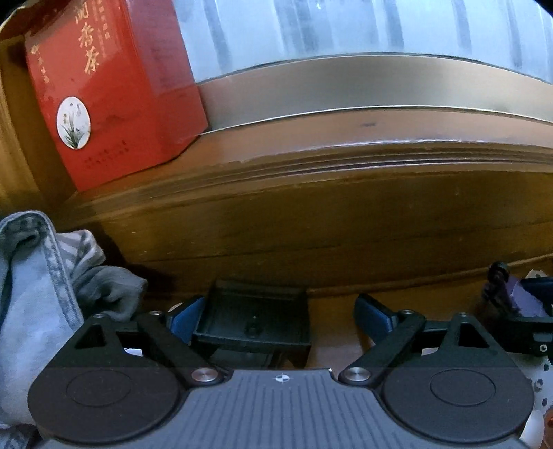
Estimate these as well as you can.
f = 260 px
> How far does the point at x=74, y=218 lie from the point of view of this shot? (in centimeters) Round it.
16
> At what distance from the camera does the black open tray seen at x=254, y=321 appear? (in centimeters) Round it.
13
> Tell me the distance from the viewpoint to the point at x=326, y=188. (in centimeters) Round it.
13
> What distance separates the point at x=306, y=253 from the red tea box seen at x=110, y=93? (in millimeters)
177
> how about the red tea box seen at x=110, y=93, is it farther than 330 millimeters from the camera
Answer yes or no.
no
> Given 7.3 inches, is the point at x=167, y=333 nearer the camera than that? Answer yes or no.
yes
